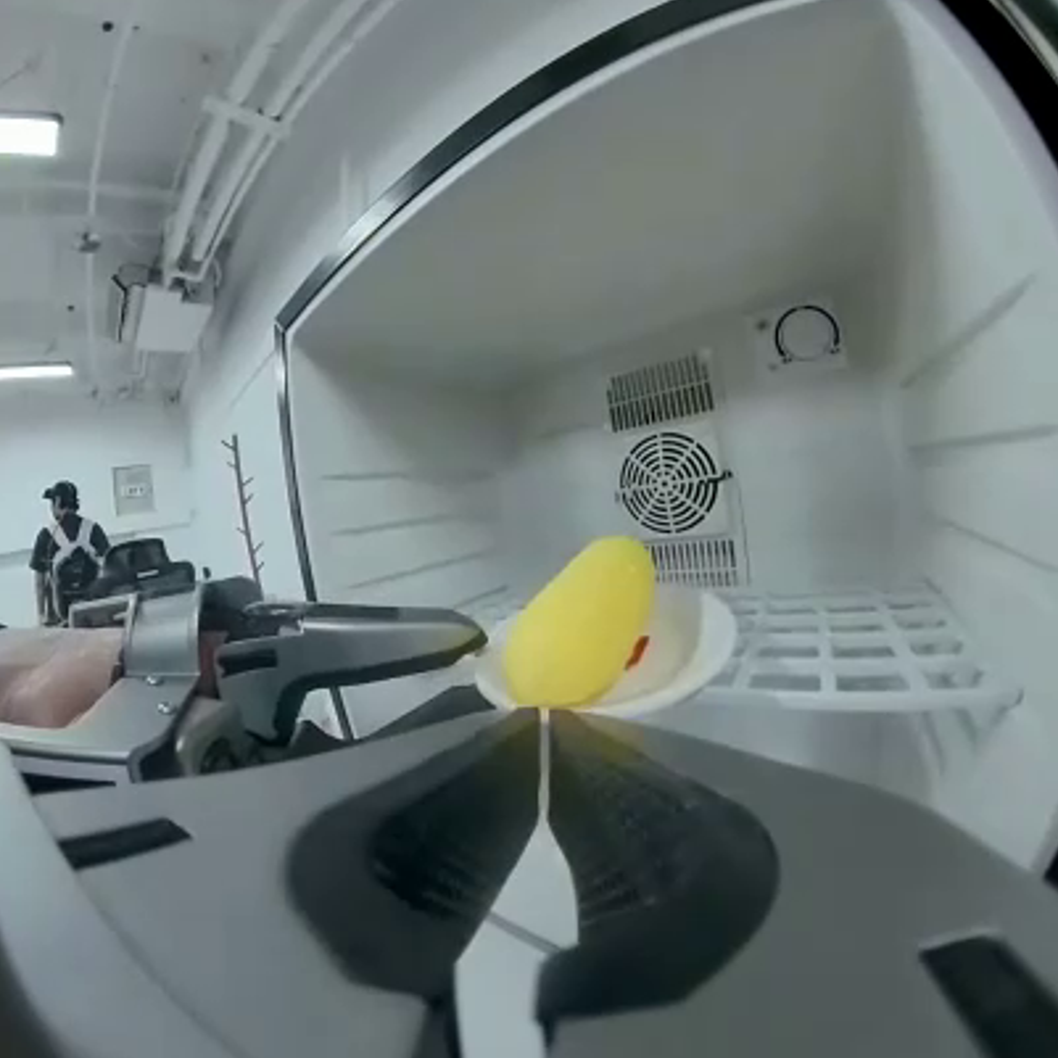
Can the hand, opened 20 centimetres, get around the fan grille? Yes.
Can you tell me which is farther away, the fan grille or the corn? fan grille
